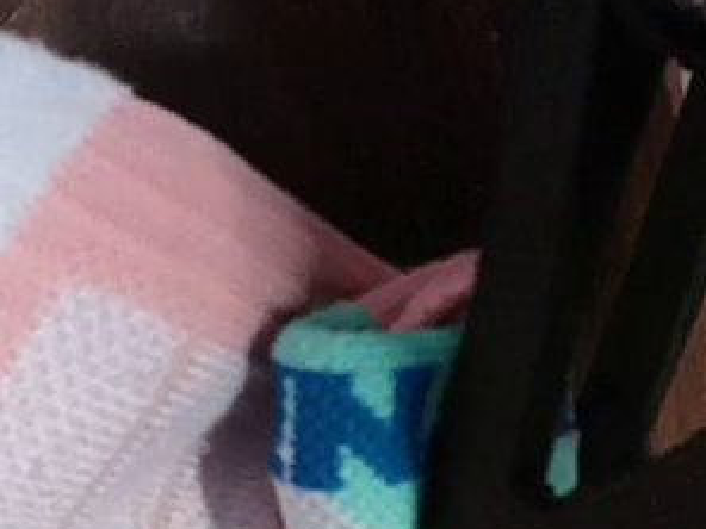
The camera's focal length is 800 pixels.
Q: Depth check: which is nearer the camera, the spot at pixel (442, 79) or the spot at pixel (113, 384)?
A: the spot at pixel (442, 79) B: the spot at pixel (113, 384)
A: B: the spot at pixel (113, 384)
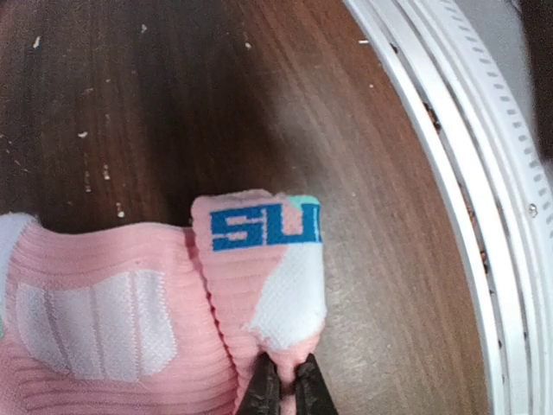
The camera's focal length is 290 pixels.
Q: Depth check: which is nearer the camera, the spot at pixel (98, 282) or the spot at pixel (278, 58)?
A: the spot at pixel (98, 282) B: the spot at pixel (278, 58)
A: A: the spot at pixel (98, 282)
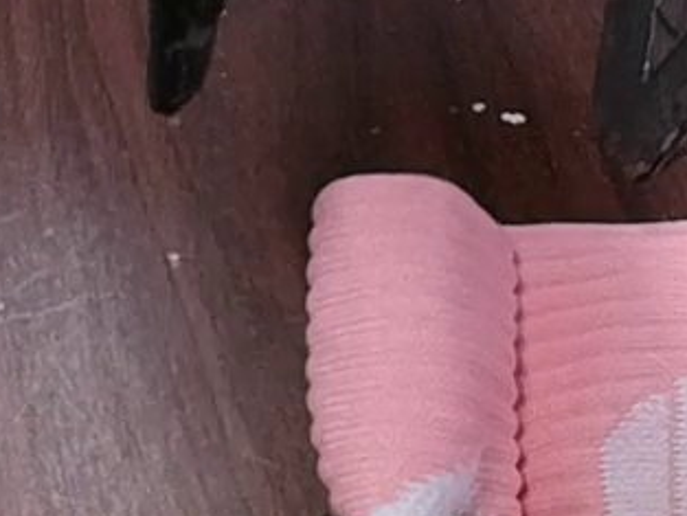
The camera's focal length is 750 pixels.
Q: Depth check: which is nearer the camera, the spot at pixel (387, 23) or the spot at pixel (69, 247)?
A: the spot at pixel (69, 247) B: the spot at pixel (387, 23)
A: A: the spot at pixel (69, 247)
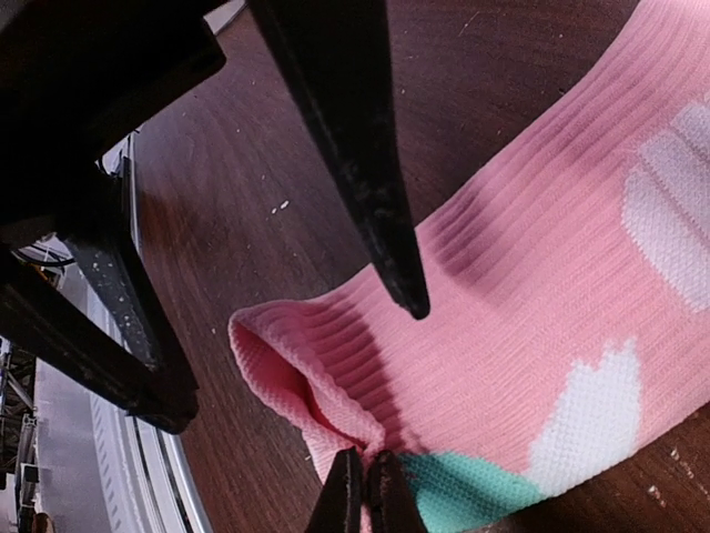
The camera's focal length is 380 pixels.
Q: Depth check: which is nearer the camera, the spot at pixel (279, 106) or the spot at pixel (518, 254)?
A: the spot at pixel (518, 254) B: the spot at pixel (279, 106)
A: A: the spot at pixel (518, 254)
